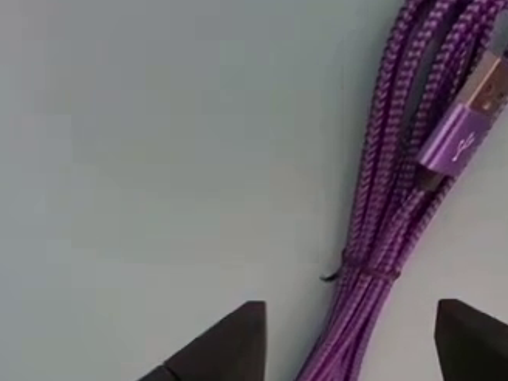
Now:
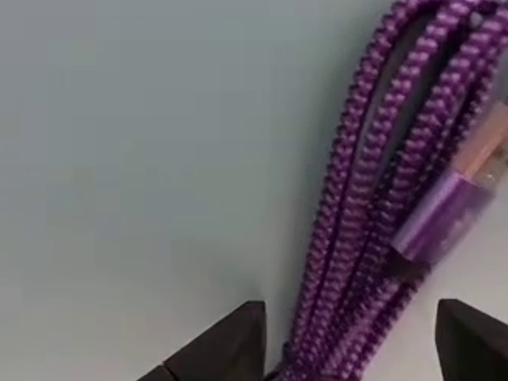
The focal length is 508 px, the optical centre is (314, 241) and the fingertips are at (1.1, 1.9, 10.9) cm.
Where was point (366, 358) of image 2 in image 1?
[403, 256]
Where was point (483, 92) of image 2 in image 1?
[483, 49]
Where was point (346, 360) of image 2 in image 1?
[388, 256]
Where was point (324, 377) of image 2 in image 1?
[372, 270]
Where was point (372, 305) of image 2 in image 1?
[405, 210]
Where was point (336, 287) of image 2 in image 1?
[379, 197]
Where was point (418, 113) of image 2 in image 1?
[433, 64]
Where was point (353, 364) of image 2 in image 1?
[394, 260]
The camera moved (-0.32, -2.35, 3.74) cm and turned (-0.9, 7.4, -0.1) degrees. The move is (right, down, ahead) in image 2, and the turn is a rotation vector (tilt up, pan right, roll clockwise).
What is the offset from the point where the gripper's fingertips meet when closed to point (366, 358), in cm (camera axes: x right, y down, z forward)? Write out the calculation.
In image 1: (403, 256)
Lens distortion: small
Corrected for the turn = (403, 256) rotated by (0.9, -7.4, 0.1) degrees = (336, 248)
Shift in y = 248 - 358 = -110 px
Pixels from centre = 248 - 241 = 7 px
Depth = (focal length * move down - pixels from centre * move ahead) / shift = (508 * (-2.35) - 7 * 3.74) / (-110) = (-1193.8 - 26.18) / (-110) = -1219.98 / (-110) = 11.1 cm
Right of the camera = (x - centre x) * depth / focal length = (366 - 314) * 11.1 / 508 = 1.1 cm
Down from the camera = (y - centre y) * depth / focal length = (358 - 241) * 11.1 / 508 = 2.6 cm
From the fingertips = (right, down, depth) - fingertips = (1.1, 2.6, 11.1) - (1.1, 1.9, 10.9) = (0.0, 0.7, 0.2) cm
Between the fingers? yes
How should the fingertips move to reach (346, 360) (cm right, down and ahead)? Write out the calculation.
In image 1: (388, 256)
Lens distortion: small
Corrected for the turn = (388, 256) rotated by (0.9, -7.4, 0.1) degrees = (322, 248)
Shift in y = 248 - 360 = -112 px
Pixels from centre = 248 - 241 = 7 px
Depth = (focal length * move down - pixels from centre * move ahead) / shift = (508 * (-2.35) - 7 * 3.74) / (-112) = (-1193.8 - 26.18) / (-112) = -1219.98 / (-112) = 10.9 cm
Right of the camera = (x - centre x) * depth / focal length = (346 - 314) * 10.9 / 508 = 0.7 cm
Down from the camera = (y - centre y) * depth / focal length = (360 - 241) * 10.9 / 508 = 2.6 cm
From the fingertips = (right, down, depth) - fingertips = (0.7, 2.6, 10.9) - (1.1, 1.9, 10.9) = (-0.4, 0.7, 0.0) cm
Between the fingers? yes
